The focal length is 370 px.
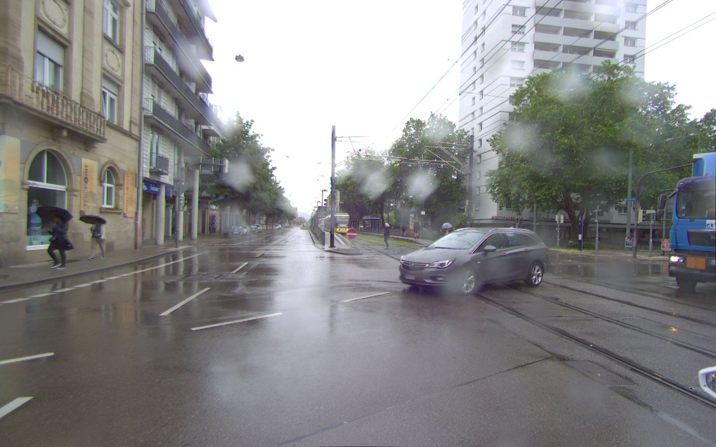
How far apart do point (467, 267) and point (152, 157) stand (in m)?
20.8

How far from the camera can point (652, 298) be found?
26.2ft

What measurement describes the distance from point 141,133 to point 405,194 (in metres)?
59.6

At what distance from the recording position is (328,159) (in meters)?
28.2

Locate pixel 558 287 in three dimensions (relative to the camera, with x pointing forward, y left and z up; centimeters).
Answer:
(908, -489, -147)

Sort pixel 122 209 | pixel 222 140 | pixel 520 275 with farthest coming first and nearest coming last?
pixel 222 140
pixel 122 209
pixel 520 275

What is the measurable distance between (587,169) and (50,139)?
47297 mm

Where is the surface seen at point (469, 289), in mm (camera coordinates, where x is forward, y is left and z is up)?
(8398, -2483, -1399)

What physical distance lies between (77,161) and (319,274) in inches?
448

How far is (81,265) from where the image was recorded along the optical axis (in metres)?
12.0

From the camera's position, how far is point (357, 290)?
19834 millimetres

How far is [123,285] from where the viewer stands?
59.8ft

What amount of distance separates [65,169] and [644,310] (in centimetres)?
1826

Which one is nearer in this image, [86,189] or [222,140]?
[86,189]

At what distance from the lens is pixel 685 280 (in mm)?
9307

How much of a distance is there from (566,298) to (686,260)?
4.52 m

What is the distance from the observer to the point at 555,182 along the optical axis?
40630 mm

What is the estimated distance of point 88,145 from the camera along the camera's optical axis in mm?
15033

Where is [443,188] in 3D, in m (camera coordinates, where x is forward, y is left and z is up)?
(64.15, -14.42, 6.30)

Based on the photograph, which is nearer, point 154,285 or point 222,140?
point 154,285

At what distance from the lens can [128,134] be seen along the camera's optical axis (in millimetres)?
18464

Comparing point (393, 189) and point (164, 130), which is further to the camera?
point (393, 189)

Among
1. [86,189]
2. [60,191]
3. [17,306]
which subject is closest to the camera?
[17,306]
